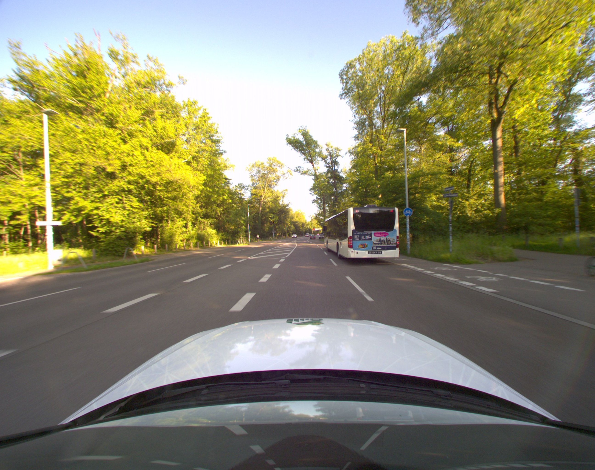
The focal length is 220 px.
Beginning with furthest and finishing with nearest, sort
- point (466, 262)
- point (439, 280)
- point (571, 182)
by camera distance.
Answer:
point (571, 182)
point (466, 262)
point (439, 280)

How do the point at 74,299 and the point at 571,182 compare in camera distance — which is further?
the point at 571,182

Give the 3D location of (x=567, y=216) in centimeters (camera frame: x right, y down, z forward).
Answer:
(2316, -153, 1943)

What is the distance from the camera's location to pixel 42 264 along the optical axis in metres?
13.3

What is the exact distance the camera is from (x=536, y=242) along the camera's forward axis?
1479 cm

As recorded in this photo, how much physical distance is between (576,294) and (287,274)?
811 cm

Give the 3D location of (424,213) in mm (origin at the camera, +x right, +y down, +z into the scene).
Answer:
(10103, -1669, 18379)

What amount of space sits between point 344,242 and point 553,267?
8600mm

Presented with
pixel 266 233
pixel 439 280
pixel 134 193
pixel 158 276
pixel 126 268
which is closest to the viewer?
pixel 439 280

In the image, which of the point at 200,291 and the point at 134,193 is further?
the point at 134,193

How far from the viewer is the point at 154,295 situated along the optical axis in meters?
5.92

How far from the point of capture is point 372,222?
10056 millimetres

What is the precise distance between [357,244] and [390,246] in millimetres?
1541

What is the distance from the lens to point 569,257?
11146mm

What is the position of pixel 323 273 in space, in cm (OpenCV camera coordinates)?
(86, 159, 892)

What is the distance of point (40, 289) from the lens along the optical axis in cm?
703

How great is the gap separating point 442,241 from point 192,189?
67.1ft

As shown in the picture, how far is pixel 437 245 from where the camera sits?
1362 cm

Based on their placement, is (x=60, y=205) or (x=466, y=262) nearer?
(x=466, y=262)

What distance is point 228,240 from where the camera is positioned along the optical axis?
1610 inches

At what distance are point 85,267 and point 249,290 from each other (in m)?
11.7

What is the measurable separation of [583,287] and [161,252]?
1132 inches

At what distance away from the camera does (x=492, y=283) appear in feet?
22.1
